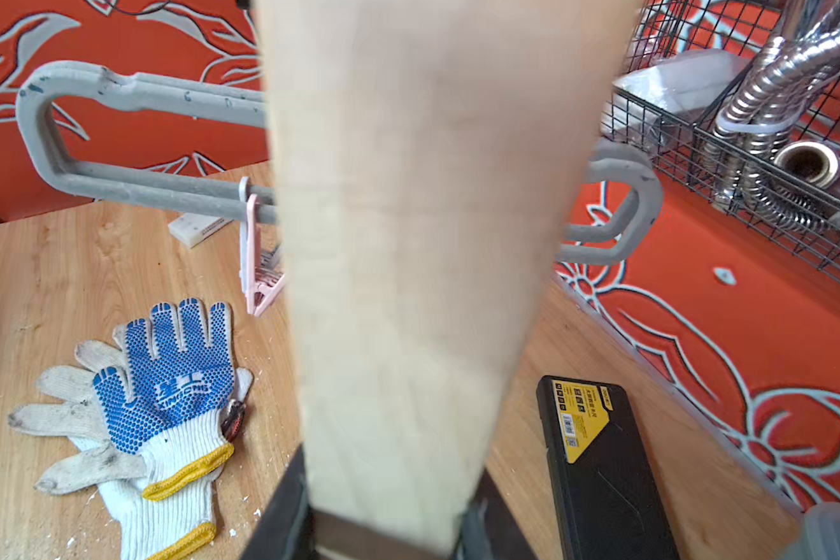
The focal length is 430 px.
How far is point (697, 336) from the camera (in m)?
0.470
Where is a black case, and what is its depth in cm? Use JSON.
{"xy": [620, 552], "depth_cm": 34.7}
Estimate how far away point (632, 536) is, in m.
0.355
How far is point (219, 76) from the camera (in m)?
0.726
